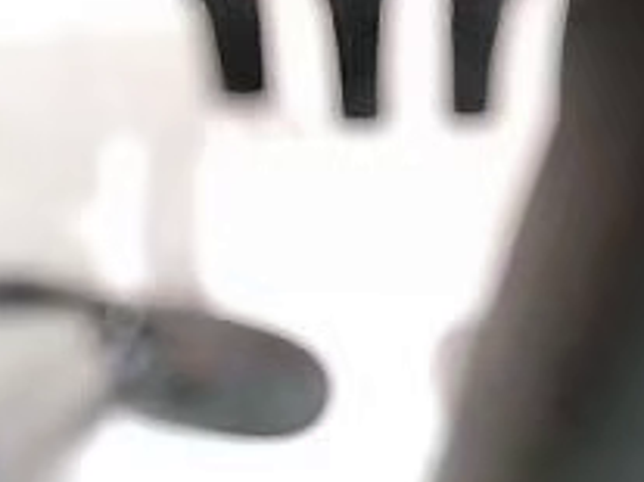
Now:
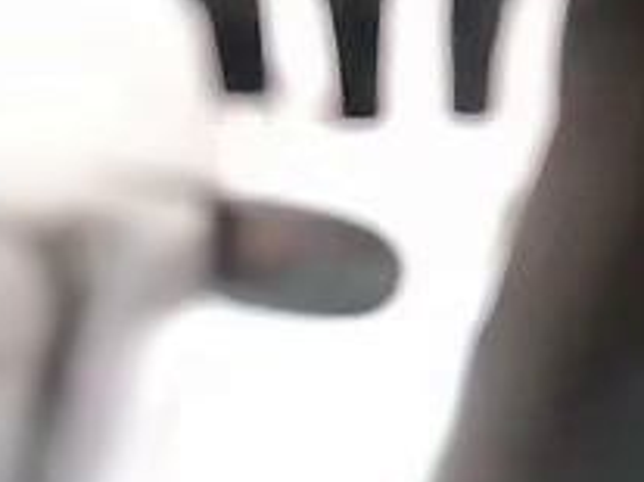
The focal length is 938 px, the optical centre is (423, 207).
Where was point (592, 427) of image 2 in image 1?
on the gripper
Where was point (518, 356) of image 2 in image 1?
on the gripper
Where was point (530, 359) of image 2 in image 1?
on the gripper
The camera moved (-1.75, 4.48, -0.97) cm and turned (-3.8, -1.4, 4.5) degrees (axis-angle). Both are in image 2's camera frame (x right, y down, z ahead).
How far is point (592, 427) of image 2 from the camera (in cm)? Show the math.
Match in image 1: it moves with the camera, so can't triangulate
Depth ≈ 6.4 cm
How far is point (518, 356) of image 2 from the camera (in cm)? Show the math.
Match in image 1: it moves with the camera, so can't triangulate
Depth ≈ 6.8 cm
